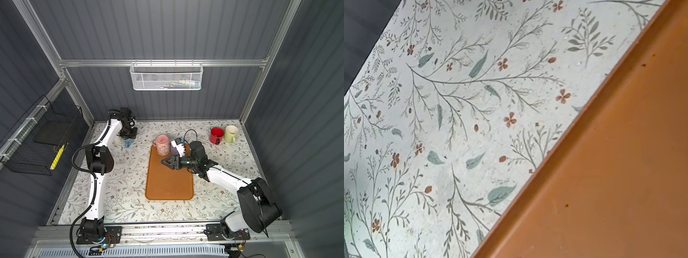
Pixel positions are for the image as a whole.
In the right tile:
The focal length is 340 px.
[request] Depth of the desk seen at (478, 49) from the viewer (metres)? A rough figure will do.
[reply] 0.40 m
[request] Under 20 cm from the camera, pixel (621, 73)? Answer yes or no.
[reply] No
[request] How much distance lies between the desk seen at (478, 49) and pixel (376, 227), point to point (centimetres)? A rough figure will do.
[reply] 24 cm
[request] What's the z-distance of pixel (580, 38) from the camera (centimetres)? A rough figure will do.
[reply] 32 cm
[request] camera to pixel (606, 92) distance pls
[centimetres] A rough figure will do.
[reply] 28 cm
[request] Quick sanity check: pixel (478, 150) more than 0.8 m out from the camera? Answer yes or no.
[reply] No
